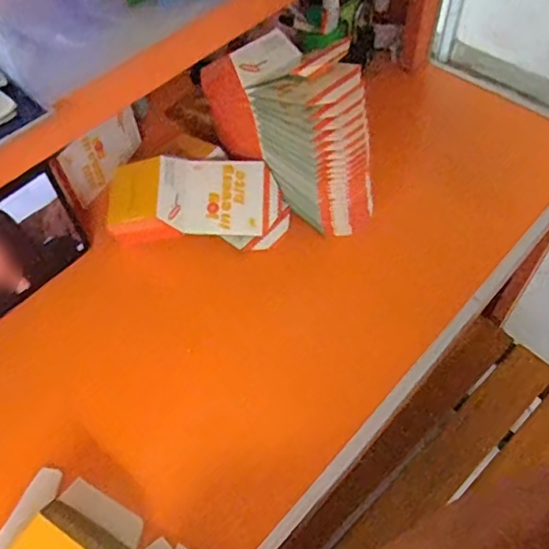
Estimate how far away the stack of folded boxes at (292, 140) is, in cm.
78.4
